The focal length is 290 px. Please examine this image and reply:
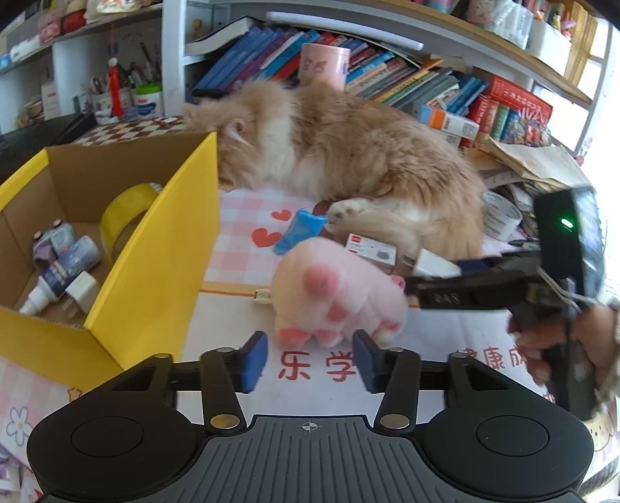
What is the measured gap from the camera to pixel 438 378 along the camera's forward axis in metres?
0.086

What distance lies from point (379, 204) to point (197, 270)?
8.71 inches

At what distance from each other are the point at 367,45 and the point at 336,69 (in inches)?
4.68

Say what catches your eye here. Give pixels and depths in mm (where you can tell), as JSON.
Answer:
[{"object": "yellow box", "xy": [155, 248], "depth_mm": 152}, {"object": "pink plush paw", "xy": [337, 296]}]

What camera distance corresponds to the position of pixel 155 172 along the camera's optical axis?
0.252m

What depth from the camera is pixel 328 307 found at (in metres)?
0.184

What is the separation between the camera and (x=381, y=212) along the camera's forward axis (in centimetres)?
32.8

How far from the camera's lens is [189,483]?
39 mm

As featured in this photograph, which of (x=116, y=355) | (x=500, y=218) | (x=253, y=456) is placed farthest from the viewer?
(x=500, y=218)

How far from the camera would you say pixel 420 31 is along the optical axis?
0.464 metres

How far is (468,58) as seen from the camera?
0.513 m

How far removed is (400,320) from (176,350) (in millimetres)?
168

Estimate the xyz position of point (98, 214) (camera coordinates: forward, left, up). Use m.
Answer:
(0.286, 0.267, 0.065)

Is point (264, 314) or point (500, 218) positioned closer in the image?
point (264, 314)

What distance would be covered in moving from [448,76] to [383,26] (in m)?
0.184

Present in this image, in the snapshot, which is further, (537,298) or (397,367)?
(537,298)

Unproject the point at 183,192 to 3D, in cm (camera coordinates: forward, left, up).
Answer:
(18.7, 9.1, 5.2)

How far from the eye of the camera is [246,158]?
36.8 centimetres
